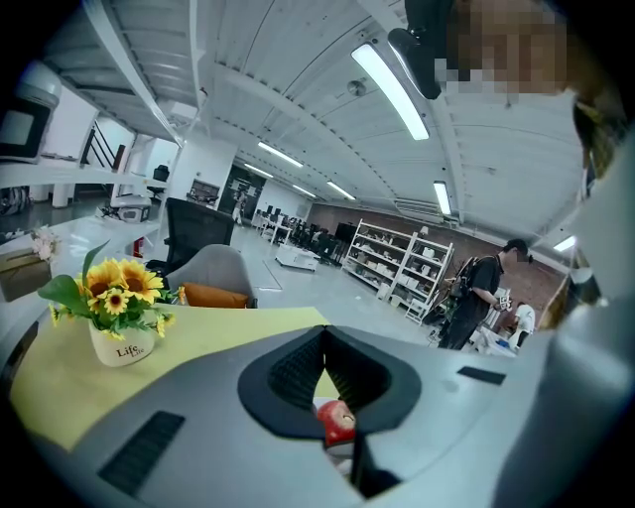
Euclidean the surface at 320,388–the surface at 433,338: 3517 mm.
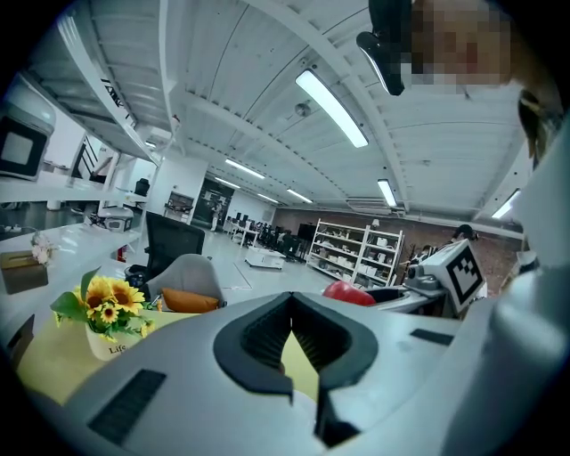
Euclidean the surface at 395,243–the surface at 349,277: 1690 mm.
